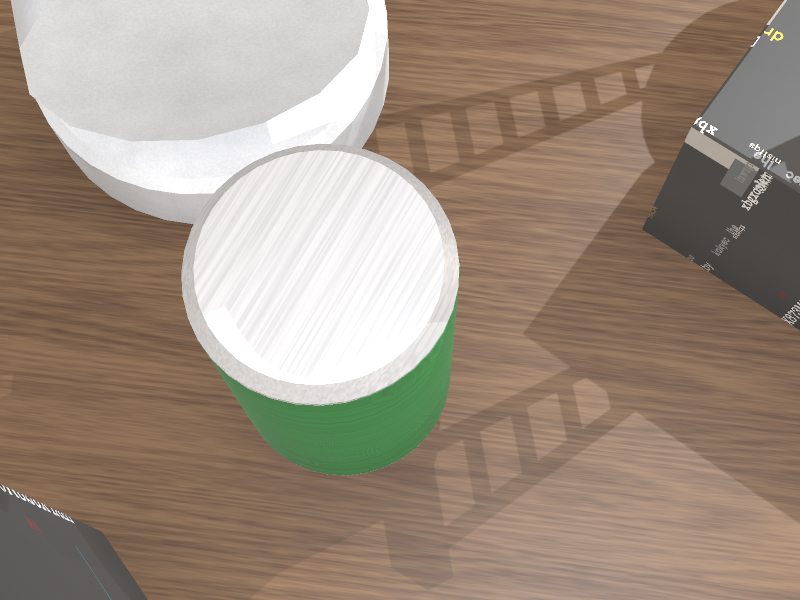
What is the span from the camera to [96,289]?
1.326ft

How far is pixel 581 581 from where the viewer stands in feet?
1.203

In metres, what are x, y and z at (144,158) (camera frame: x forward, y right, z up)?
(0.382, -0.089, 0.049)

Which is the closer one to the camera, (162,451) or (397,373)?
(397,373)

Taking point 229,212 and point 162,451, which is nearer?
point 229,212

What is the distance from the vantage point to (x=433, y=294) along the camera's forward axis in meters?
0.284

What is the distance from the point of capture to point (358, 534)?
14.69 inches

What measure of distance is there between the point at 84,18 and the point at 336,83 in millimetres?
116

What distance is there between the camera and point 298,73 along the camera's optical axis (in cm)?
34.6

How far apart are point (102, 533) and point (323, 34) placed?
18.2cm

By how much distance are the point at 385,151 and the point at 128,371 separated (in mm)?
126

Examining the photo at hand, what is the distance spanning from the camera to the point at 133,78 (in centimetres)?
32.4

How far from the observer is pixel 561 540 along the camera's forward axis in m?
0.371

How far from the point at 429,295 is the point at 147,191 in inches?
5.69

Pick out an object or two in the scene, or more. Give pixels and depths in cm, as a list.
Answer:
- can (327, 303): 28.4 cm

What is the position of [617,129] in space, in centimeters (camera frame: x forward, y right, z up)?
(42.2, 8.4, 6.6)

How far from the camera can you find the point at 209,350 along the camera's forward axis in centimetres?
28.4

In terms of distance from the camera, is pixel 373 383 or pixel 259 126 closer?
pixel 373 383
